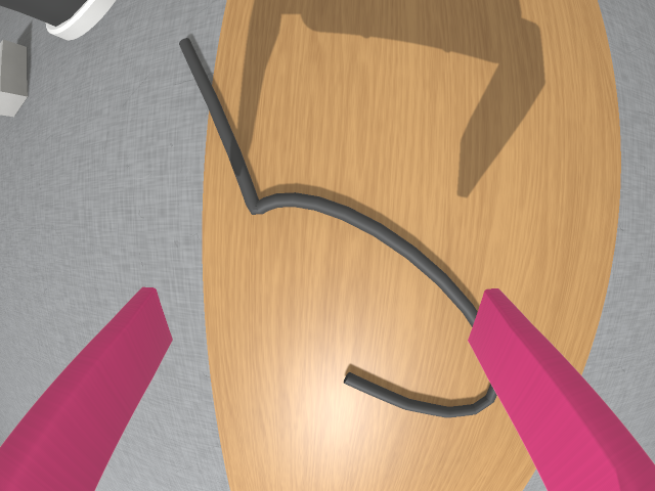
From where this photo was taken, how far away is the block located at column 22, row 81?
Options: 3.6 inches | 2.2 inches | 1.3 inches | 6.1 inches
6.1 inches
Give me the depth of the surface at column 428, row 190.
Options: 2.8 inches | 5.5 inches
5.5 inches
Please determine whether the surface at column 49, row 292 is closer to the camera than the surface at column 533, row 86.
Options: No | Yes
No
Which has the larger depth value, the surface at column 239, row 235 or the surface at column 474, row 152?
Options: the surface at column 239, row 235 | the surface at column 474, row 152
the surface at column 239, row 235
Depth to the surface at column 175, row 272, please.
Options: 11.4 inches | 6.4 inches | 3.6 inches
6.4 inches
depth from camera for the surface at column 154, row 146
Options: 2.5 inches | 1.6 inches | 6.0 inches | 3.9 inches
6.0 inches
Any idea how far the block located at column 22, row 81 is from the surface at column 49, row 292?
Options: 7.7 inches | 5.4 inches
7.7 inches
